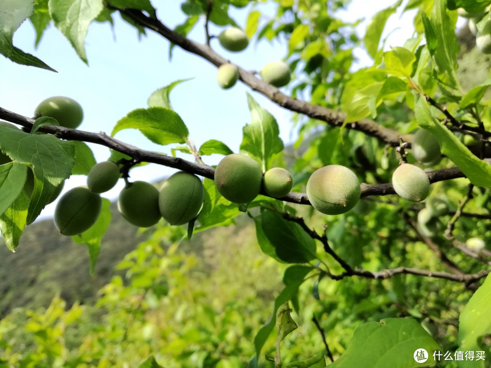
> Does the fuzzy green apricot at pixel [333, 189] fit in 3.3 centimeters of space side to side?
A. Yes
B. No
A.
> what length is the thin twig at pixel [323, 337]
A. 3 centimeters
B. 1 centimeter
A.
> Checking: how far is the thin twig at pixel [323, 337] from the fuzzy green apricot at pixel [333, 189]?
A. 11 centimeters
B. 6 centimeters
A.
